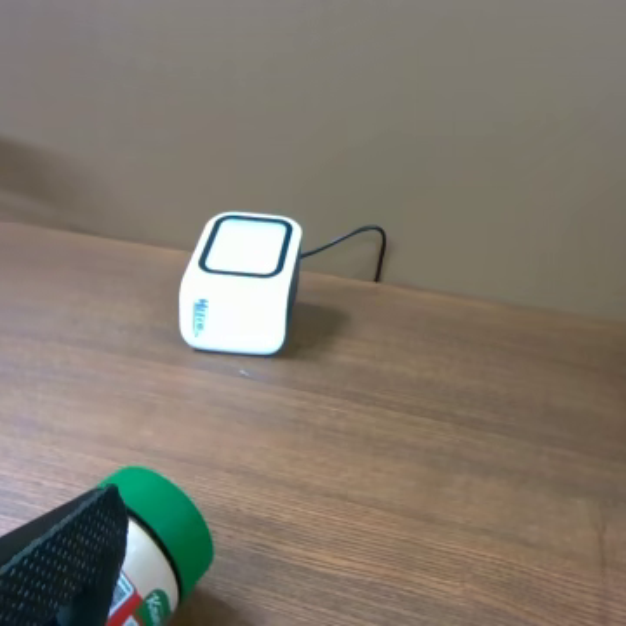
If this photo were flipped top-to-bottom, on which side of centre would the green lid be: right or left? left
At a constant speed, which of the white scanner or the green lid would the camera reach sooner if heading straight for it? the green lid
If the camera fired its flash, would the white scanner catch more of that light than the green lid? no
